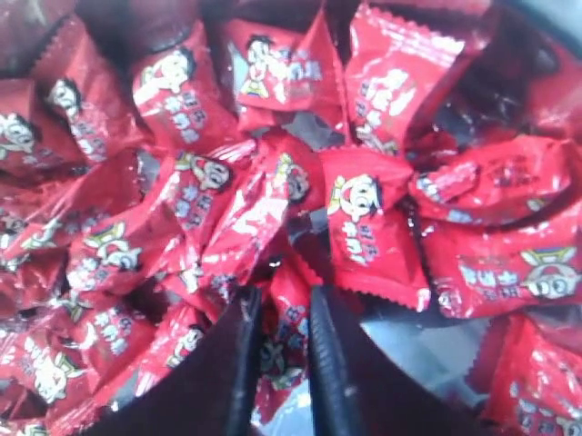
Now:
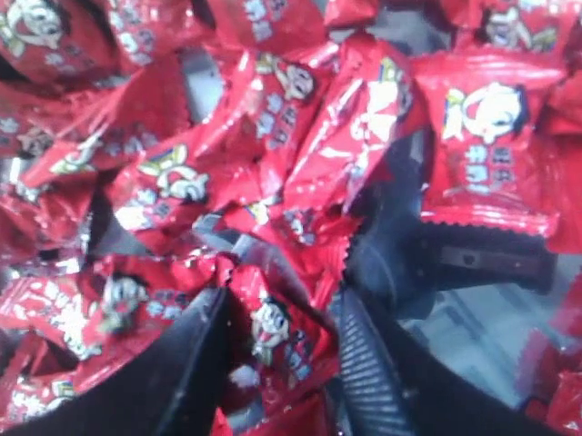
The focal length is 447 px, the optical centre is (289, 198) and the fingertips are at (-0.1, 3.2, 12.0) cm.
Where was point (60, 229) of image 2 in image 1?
[33, 294]
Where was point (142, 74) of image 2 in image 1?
[97, 169]
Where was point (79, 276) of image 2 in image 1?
[48, 331]
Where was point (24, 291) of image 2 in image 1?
[10, 345]
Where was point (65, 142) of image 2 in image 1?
[37, 223]
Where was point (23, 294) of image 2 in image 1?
[9, 348]
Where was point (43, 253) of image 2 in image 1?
[22, 312]
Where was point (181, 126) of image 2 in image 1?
[132, 207]
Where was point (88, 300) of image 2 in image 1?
[55, 350]
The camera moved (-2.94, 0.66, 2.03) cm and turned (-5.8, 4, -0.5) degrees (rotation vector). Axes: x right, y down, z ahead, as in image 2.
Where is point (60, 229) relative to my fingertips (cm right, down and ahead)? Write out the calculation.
In image 1: (33, 294)
Lens distortion: small
With the camera's turn undone = (33, 294) rotated by (5.8, -4, 0.5) degrees = (-6, 248)
Parallax in x = -6 - 60 = -66 px
Pixels from centre = -6 - 289 = -295 px
Depth = (focal length * move right - pixels from centre * move ahead) / parallax = (447 * (-2.94) - (-295) * 2.03) / (-66) = (-1314.18 - (-598.85)) / (-66) = -715.33 / (-66) = 10.8 cm
Right of the camera = (x - centre x) * depth / focal length = (60 - 289) * 10.8 / 447 = -5.5 cm
Down from the camera = (y - centre y) * depth / focal length = (229 - 198) * 10.8 / 447 = 0.7 cm
From the fingertips = (right, down, depth) - fingertips = (-5.5, 0.7, 10.8) - (-0.1, 3.2, 12.0) = (-5.4, -2.5, -1.2) cm
Would the fingertips close on that exact spot? no
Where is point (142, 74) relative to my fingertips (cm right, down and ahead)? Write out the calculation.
In image 1: (97, 169)
Lens distortion: small
With the camera's turn undone = (97, 169) rotated by (5.8, -4, 0.5) degrees = (57, 119)
Parallax in x = 57 - 142 = -85 px
Pixels from centre = 57 - 289 = -232 px
Depth = (focal length * move right - pixels from centre * move ahead) / parallax = (447 * (-2.94) - (-232) * 2.03) / (-85) = (-1314.18 - (-470.96)) / (-85) = -843.22 / (-85) = 9.9 cm
Right of the camera = (x - centre x) * depth / focal length = (142 - 289) * 9.9 / 447 = -3.3 cm
Down from the camera = (y - centre y) * depth / focal length = (74 - 198) * 9.9 / 447 = -2.7 cm
From the fingertips = (right, down, depth) - fingertips = (-3.3, -2.7, 9.9) - (-0.1, 3.2, 12.0) = (-3.2, -5.9, -2.1) cm
Would the fingertips close on that exact spot? no
